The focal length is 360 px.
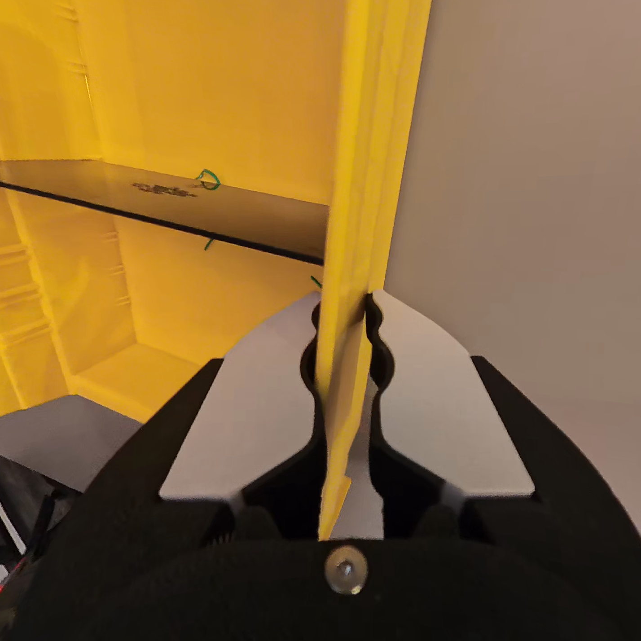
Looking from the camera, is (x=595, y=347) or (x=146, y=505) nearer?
(x=146, y=505)

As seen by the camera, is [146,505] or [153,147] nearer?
[146,505]

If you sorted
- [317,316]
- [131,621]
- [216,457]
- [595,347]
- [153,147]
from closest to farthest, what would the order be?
1. [131,621]
2. [216,457]
3. [317,316]
4. [595,347]
5. [153,147]

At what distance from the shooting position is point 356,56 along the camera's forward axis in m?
0.072

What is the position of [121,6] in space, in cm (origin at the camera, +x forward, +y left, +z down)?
(17.7, 9.2, -14.6)

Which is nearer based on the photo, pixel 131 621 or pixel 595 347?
pixel 131 621

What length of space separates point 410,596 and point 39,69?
258mm

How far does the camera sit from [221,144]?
0.182 metres

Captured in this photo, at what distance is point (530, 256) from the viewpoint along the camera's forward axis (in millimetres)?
150

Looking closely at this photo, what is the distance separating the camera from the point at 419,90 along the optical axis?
14.5 centimetres

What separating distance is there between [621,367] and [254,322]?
0.612 ft

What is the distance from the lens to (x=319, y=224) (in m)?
0.140

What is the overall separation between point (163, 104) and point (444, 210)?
5.85 inches

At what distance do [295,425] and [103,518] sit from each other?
35 mm

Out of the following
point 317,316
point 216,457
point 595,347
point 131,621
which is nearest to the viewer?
point 131,621

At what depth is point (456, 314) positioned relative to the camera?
0.175 meters

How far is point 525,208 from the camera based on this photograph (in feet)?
0.472

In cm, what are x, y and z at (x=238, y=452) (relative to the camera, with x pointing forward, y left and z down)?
(7.3, 1.6, 2.6)

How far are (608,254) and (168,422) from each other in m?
0.167

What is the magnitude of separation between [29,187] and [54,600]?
0.153m

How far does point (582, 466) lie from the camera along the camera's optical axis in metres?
0.064

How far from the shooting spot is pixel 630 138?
120 millimetres

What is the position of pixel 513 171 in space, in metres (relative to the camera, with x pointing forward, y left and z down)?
(0.141, -0.079, -0.061)
